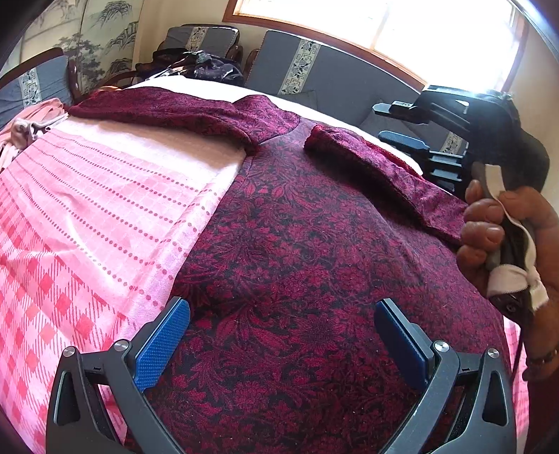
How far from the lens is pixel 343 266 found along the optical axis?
0.481 feet

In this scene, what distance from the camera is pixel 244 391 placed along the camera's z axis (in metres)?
0.081

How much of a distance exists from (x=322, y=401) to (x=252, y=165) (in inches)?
8.16

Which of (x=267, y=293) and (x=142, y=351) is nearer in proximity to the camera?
(x=142, y=351)

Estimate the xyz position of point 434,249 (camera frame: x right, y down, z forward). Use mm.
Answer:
(187, 25, 214)

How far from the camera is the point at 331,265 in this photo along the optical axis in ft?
0.478

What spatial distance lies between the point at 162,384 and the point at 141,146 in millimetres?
239

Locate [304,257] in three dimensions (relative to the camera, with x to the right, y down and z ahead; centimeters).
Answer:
(1.7, 2.1, 14.6)

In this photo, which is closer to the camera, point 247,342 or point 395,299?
point 247,342

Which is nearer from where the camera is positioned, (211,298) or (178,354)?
(178,354)

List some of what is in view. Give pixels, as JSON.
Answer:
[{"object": "crumpled pink garment", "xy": [48, 110]}, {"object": "pink checked cloth", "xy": [85, 215]}]

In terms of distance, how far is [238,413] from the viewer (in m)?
0.071

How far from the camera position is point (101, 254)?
114mm

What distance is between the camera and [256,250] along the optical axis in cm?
14.3

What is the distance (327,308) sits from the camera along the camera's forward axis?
12.2 centimetres

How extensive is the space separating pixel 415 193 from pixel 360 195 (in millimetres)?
133

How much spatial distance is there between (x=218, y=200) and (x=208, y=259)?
0.064 m
